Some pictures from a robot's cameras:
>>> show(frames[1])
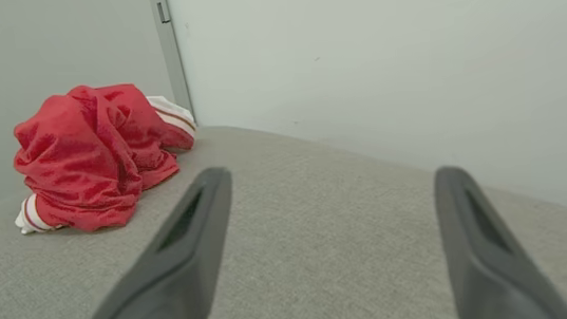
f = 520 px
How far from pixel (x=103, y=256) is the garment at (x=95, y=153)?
92 mm.
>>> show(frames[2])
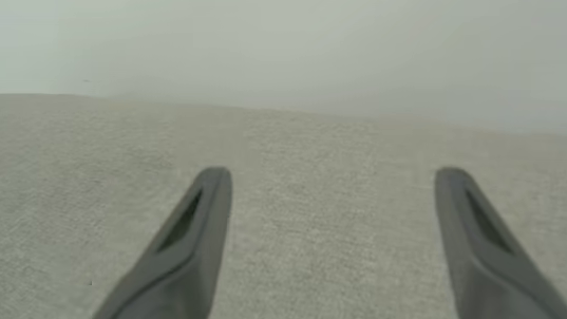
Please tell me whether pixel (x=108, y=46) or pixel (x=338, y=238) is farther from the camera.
Pixel (x=108, y=46).
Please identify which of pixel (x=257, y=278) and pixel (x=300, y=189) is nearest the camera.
Pixel (x=257, y=278).
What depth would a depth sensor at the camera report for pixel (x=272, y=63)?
560 mm.
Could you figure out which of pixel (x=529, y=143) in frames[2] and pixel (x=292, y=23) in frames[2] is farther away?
Pixel (x=292, y=23) in frames[2].
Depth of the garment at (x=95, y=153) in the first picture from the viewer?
441 mm.
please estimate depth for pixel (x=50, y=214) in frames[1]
430 mm.
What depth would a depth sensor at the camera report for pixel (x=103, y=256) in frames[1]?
396 mm.
